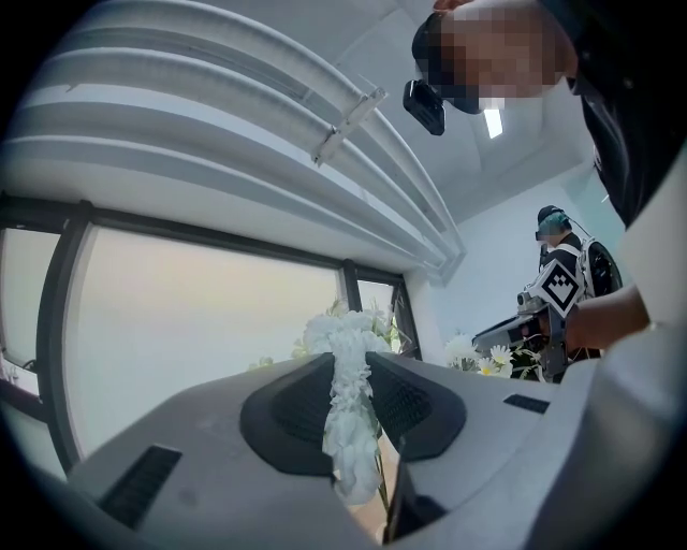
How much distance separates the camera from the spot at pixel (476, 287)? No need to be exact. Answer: 1.83 meters
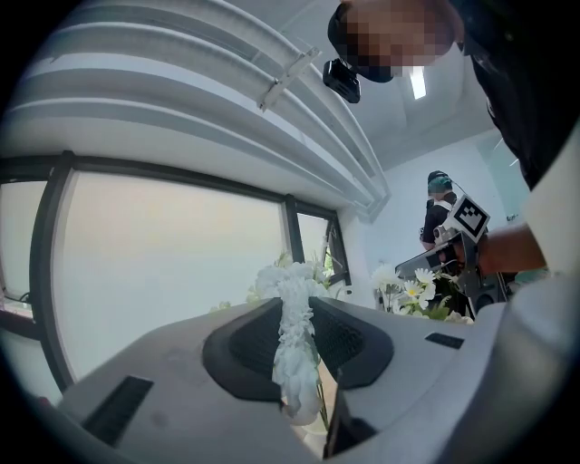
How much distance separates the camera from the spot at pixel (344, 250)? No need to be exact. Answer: 1.68 meters
